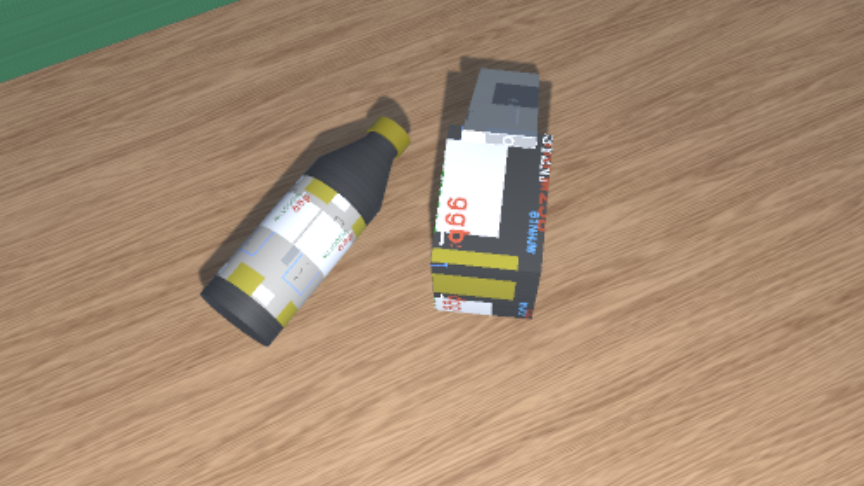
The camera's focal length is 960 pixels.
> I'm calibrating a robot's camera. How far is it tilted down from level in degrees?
68
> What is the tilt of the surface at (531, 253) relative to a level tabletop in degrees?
0
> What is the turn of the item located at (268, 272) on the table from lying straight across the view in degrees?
54
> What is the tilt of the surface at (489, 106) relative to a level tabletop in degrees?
45
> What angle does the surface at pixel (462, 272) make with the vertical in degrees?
1
